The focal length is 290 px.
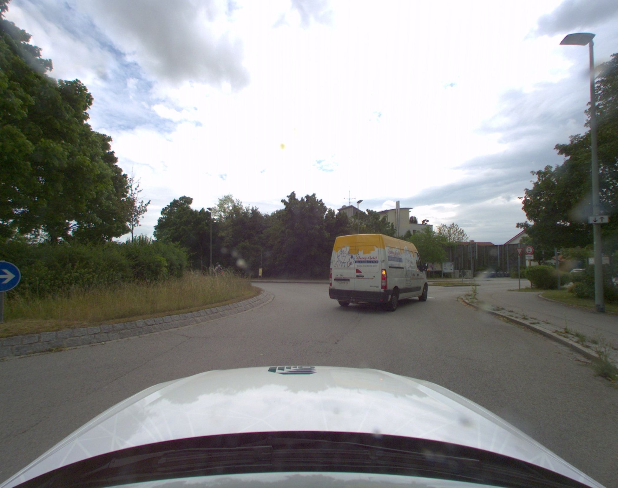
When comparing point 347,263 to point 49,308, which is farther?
point 347,263

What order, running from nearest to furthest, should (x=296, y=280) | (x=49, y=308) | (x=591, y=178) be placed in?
(x=49, y=308)
(x=591, y=178)
(x=296, y=280)

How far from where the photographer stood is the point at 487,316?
8.70m

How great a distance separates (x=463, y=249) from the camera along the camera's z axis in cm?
4841

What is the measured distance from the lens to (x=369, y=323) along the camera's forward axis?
23.9 feet

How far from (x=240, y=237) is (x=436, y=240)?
25853 millimetres

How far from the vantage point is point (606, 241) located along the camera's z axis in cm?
1008

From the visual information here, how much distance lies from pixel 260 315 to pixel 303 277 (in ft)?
77.7

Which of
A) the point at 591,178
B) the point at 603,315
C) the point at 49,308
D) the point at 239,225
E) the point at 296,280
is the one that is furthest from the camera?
the point at 239,225

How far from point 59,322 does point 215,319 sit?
3156 millimetres

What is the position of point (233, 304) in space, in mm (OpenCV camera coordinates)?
(-2330, 1829, 8458)

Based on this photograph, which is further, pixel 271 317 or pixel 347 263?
pixel 347 263

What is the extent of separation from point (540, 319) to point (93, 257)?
1295 centimetres

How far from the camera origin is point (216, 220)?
36.0 m

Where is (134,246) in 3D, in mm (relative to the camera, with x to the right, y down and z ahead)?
(-6923, 92, 10805)

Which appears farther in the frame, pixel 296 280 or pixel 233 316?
pixel 296 280

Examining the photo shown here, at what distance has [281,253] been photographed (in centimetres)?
3242

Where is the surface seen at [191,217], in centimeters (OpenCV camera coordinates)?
(-1458, -320, 3431)

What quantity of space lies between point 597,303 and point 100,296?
16055mm

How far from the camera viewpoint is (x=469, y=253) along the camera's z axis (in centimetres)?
3944

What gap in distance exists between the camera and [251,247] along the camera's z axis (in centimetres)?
3391

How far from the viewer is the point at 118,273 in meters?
8.76

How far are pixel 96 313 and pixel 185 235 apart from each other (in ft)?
94.2
